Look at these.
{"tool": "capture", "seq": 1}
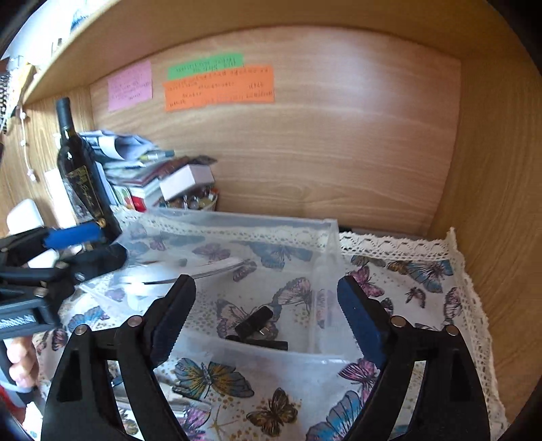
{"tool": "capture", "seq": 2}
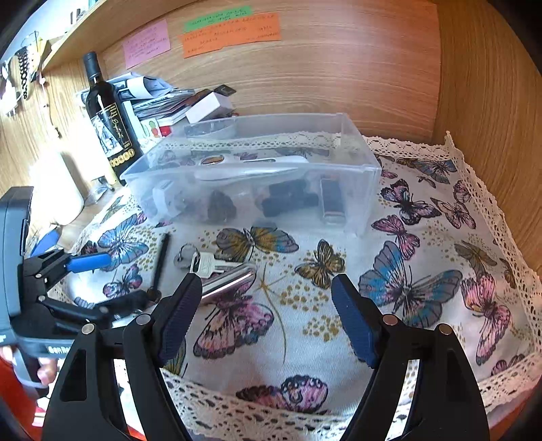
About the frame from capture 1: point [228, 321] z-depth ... 20.7 centimeters
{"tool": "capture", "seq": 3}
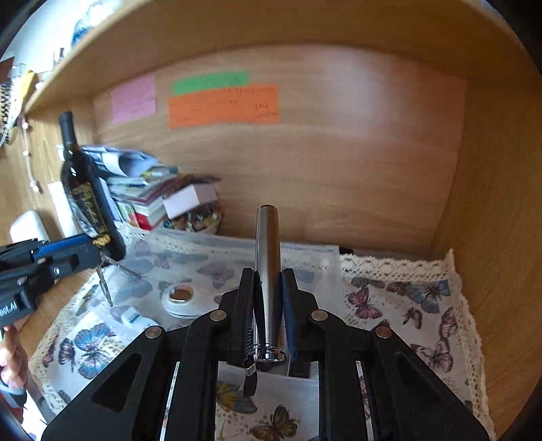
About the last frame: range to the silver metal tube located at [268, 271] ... 11.7 centimeters
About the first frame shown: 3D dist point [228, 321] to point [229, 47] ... 38.2 centimeters
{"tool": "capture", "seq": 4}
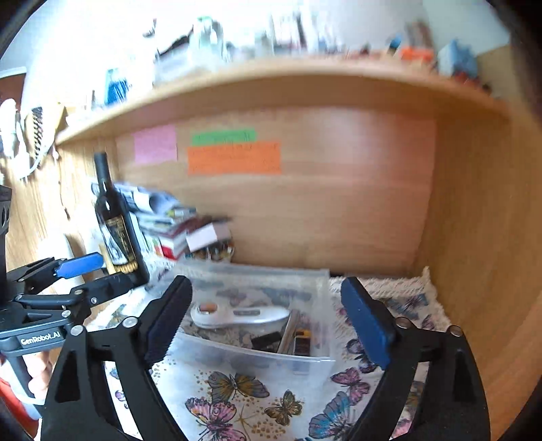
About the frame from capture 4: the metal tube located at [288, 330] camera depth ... 28.1 centimeters
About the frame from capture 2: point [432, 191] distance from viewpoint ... 21.5 centimeters
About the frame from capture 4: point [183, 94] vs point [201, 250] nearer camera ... point [183, 94]
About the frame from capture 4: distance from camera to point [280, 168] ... 39.2 centimeters
